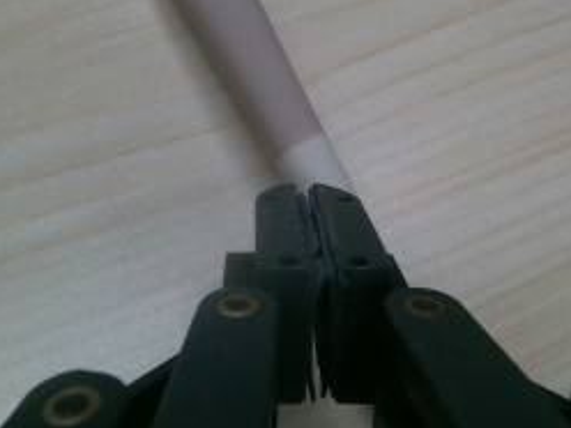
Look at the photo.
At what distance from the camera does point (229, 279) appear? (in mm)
about 85 mm
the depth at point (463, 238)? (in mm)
about 135 mm
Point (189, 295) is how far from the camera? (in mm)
about 119 mm
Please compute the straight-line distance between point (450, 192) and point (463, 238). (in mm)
about 13 mm
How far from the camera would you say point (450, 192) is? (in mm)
about 139 mm
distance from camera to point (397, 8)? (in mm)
about 158 mm
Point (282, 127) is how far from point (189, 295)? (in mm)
about 45 mm
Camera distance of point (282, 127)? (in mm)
about 109 mm
